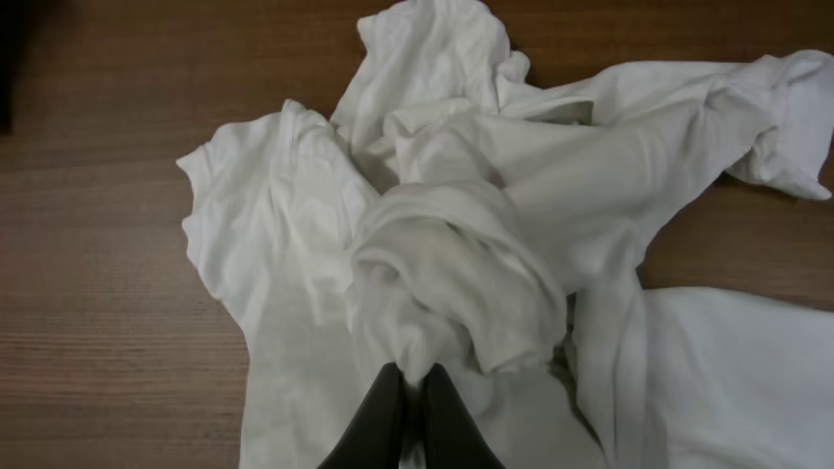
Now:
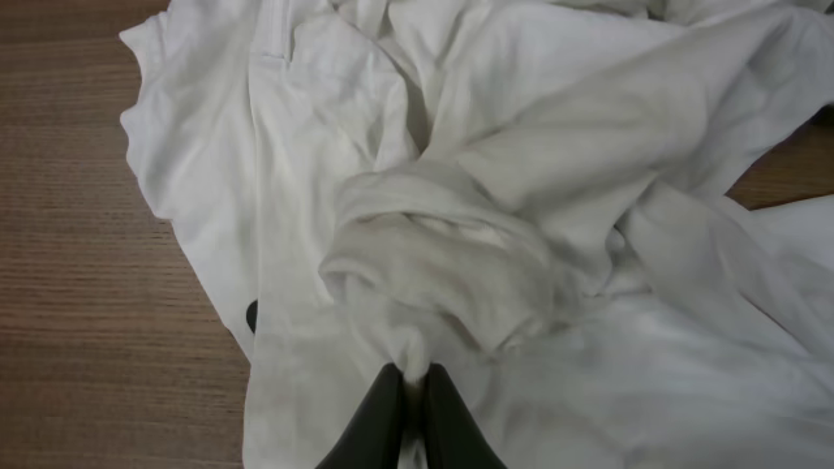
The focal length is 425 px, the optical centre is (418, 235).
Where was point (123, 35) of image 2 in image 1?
[179, 162]
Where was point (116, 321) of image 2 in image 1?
[159, 384]
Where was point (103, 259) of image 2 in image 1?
[151, 333]
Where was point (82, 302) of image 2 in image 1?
[132, 370]
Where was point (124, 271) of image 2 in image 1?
[168, 343]
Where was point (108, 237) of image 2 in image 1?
[156, 315]
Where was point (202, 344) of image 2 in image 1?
[230, 402]
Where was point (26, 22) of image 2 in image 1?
[104, 151]
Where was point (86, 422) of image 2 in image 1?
out of view
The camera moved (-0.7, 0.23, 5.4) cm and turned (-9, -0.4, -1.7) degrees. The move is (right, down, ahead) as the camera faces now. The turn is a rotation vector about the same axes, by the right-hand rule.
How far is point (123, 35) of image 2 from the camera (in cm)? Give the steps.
In image 1: (179, 162)
Lens distortion: small
Without the rotation = (179, 162) rotated by (9, 0.4, 1.7) degrees = (176, 84)
Shift in x = 176 - 123 = 53 px
Pixels from centre = 176 - 418 = -242 px
Depth = (focal length * move right - pixels from centre * move ahead) / shift = (425 * (-0.7) - (-242) * 5.4) / 53 = (-297.5 - (-1306.8)) / 53 = 1009.3 / 53 = 19.0 cm
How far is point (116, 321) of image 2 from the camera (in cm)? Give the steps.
In image 1: (159, 384)
Lens distortion: small
Without the rotation = (159, 384) rotated by (9, 0.4, 1.7) degrees = (170, 305)
Shift in x = 170 - 116 = 54 px
Pixels from centre = 170 - 418 = -248 px
Depth = (focal length * move right - pixels from centre * move ahead) / shift = (425 * (-0.7) - (-248) * 5.4) / 54 = (-297.5 - (-1339.2)) / 54 = 1041.7 / 54 = 19.3 cm
